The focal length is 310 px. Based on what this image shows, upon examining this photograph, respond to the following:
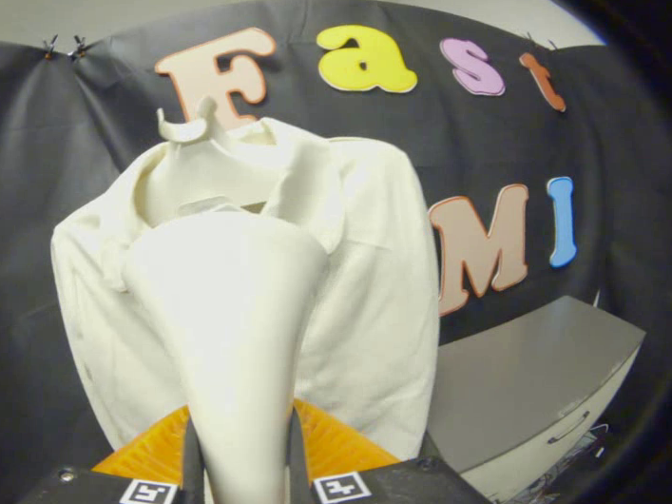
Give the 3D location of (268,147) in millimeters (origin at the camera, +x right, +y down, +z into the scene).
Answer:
(-57, -111, 263)

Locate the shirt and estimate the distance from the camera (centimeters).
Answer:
[364, 296], 27.6 centimeters

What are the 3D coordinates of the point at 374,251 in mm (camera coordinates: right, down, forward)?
(36, -1, 276)

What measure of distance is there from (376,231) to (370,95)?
514 mm

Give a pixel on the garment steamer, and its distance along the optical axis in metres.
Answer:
[233, 334], 0.100 metres

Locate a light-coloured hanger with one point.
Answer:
(188, 129)

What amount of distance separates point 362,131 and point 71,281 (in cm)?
62.0

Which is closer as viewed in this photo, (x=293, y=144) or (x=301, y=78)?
(x=293, y=144)

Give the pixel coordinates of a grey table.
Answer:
[526,372]

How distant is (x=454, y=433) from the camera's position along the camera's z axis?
0.313 m

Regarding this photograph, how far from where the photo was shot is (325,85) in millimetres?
594

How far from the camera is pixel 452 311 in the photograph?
2.395 feet

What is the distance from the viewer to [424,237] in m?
0.293

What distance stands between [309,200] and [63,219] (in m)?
0.459

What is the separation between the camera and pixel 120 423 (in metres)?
0.243

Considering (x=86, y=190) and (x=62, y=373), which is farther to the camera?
(x=86, y=190)

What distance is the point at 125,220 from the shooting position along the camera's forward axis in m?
0.218

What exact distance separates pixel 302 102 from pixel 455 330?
0.724m

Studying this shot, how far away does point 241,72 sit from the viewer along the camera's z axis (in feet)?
1.793

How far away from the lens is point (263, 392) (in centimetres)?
9.9

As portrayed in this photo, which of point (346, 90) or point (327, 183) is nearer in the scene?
point (327, 183)
